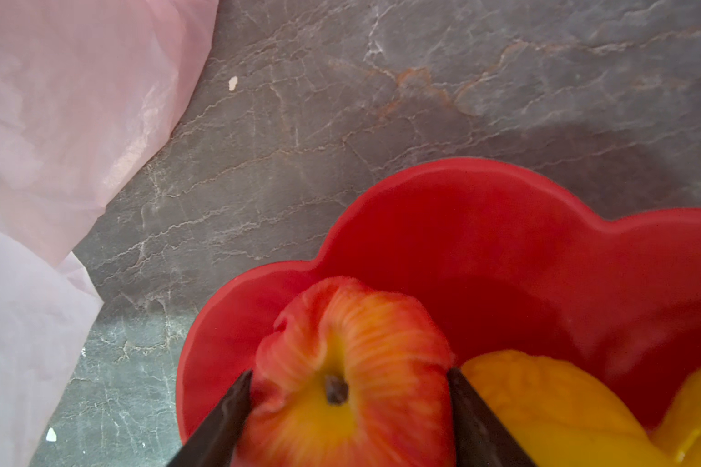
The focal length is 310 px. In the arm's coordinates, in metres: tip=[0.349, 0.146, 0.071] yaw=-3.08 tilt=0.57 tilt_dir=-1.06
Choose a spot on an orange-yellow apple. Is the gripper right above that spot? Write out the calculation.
Orange-yellow apple: pixel (353, 329)
Where the gripper would land: (341, 391)
Offset right in the picture ≈ 0.006 m
Offset up in the picture ≈ 0.023 m
Picture right, in the arm's axes = (cos(yaw), sin(yaw)) = (cos(-3.08), sin(-3.08)) = (-0.998, -0.062)
Picture up, in the arm's axes = (-sin(yaw), cos(yaw)) = (0.062, -0.998)
Move = offset right · picture right + offset up · picture up = 0.006 · (-0.998, -0.062) + 0.023 · (0.062, -0.998) = (-0.005, -0.023) m
New position = tip + move = (0.349, 0.146) + (-0.005, -0.023) = (0.344, 0.123) m
Distance to move = √((-0.005)² + (-0.023)²) = 0.024 m
Lined up (within 0.02 m)? 0.024 ≥ 0.02, so no
